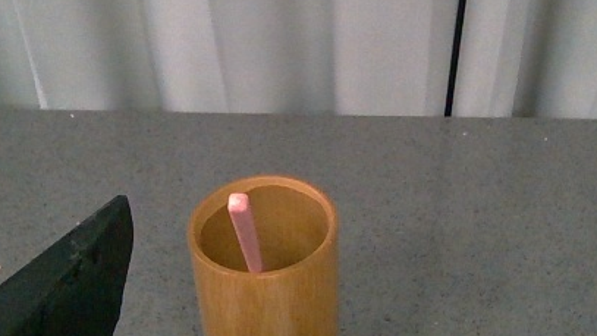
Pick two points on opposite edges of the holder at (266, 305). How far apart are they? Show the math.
Physical size ≈ 7.6 cm
Edge pixels: (198, 300), (338, 300)
Size in pixels = 338 - 198 = 140 px
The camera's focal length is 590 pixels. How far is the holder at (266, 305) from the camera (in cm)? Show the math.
Depth = focal length * physical size / size in pixels = 590 * 7.6 / 140 = 32.0 cm
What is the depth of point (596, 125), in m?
0.620
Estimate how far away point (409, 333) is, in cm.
40.2
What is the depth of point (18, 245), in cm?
47.9
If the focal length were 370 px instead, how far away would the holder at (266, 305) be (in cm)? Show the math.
Depth = focal length * physical size / size in pixels = 370 * 7.6 / 140 = 20.1 cm
